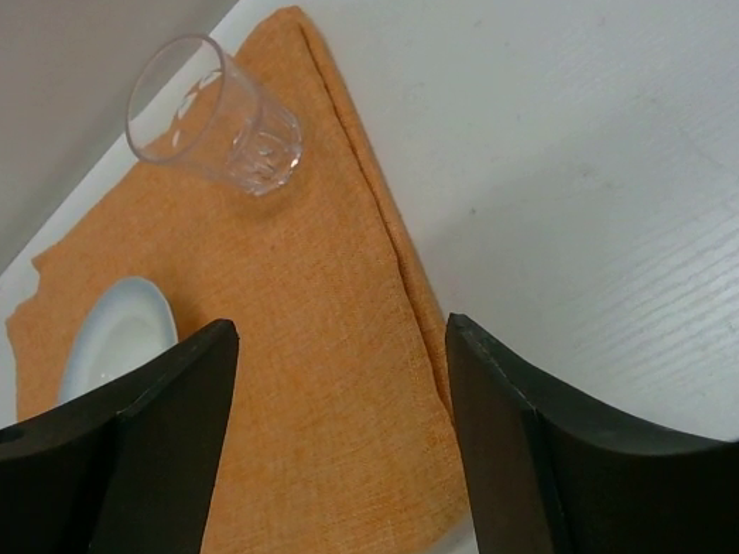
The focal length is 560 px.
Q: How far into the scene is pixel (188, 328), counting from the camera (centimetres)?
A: 40.1 cm.
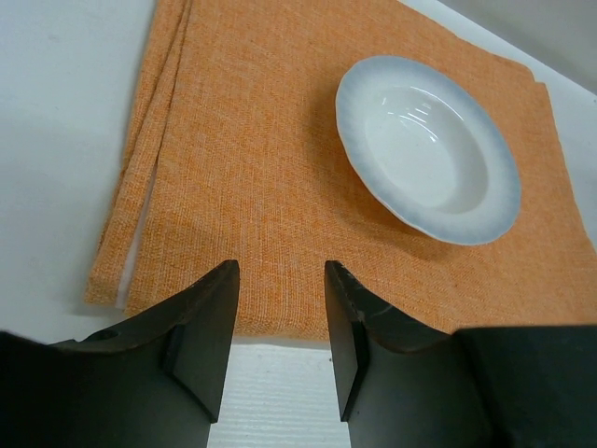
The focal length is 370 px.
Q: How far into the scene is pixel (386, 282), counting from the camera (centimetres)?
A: 25.8 cm.
